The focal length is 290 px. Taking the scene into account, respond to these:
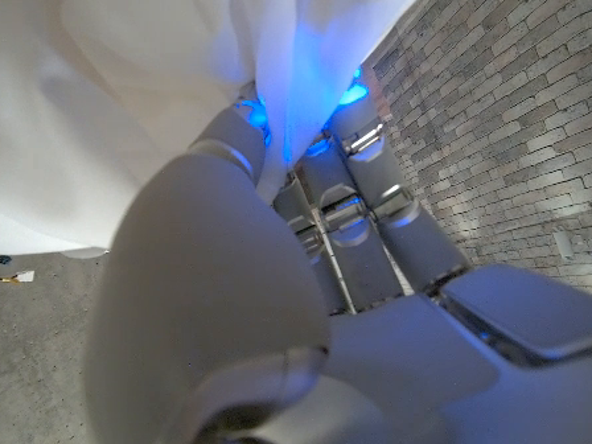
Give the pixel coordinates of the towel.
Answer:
[97, 109]

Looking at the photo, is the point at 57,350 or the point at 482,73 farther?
the point at 57,350

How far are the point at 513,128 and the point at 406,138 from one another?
5.92 inches

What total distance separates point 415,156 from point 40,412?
0.983 meters

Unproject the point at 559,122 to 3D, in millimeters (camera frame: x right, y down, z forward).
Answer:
(373, -129, 489)

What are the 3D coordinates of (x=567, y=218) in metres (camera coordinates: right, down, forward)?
(0.411, -0.002, 0.516)

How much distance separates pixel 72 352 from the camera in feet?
2.226

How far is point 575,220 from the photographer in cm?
51.2

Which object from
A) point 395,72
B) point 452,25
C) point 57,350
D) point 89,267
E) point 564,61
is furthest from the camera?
point 89,267

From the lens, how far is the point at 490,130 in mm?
527

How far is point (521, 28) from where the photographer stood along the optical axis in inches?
18.95

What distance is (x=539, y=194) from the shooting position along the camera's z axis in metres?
0.523

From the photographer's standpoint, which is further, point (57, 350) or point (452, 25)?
point (57, 350)

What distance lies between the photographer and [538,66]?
484mm

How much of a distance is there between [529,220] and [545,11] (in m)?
0.273

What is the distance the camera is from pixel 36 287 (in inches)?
26.37

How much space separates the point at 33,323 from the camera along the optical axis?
25.33 inches

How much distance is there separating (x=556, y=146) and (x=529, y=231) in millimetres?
126
